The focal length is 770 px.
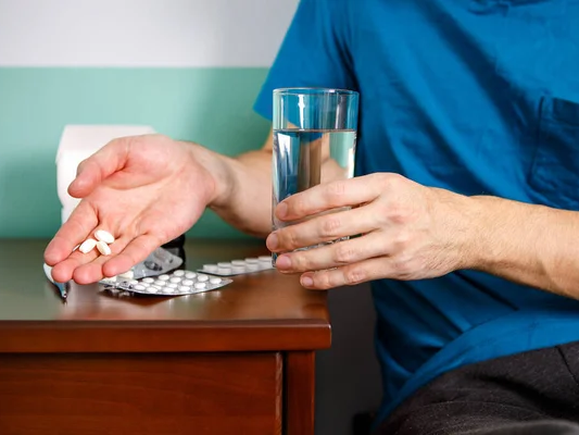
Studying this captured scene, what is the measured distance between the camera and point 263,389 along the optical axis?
2.52 feet

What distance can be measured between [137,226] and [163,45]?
540 mm

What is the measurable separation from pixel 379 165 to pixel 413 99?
113mm

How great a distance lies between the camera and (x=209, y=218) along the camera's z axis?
138 cm

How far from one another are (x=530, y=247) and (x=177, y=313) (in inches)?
15.7

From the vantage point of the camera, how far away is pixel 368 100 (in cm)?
112

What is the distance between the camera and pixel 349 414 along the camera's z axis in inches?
57.7

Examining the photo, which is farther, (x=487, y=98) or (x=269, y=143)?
(x=269, y=143)

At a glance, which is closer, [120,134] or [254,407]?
[254,407]

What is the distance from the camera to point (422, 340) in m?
1.03

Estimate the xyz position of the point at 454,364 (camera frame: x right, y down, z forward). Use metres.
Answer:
(0.20, 0.18, 0.93)

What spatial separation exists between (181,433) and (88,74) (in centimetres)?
78

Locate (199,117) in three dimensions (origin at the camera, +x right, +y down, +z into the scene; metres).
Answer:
(-0.16, -0.18, 1.36)

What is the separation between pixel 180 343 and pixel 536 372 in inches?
16.0

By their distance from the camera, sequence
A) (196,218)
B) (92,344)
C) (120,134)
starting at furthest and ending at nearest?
(120,134), (196,218), (92,344)

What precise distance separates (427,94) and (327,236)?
1.34 feet

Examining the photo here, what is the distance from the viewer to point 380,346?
115 cm

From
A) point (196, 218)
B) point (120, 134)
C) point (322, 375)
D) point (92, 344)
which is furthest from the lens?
point (322, 375)

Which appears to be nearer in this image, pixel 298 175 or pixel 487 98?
pixel 298 175

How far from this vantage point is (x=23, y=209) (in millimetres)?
1360

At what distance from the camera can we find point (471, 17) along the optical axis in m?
1.03

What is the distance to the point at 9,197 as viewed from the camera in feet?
4.45

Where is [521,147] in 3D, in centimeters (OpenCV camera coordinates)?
(31, -9, 101)
